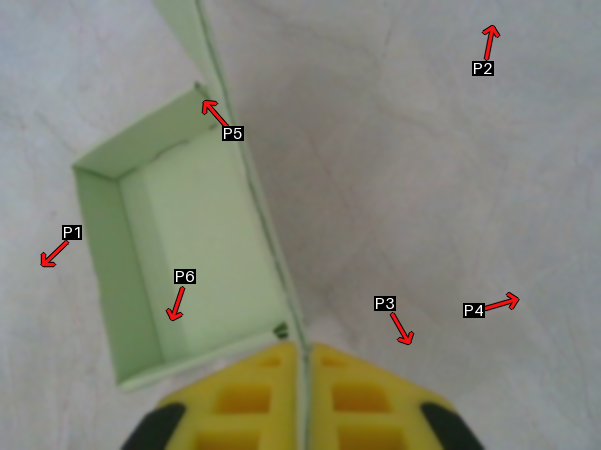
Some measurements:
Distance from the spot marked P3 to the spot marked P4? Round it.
2 in

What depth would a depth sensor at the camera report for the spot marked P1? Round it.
11 in

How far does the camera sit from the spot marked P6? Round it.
10 in

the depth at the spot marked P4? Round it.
7 in

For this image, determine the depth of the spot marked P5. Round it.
9 in

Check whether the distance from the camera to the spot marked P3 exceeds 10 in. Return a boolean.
false

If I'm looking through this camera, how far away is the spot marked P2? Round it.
8 in

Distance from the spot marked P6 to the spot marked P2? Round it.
10 in

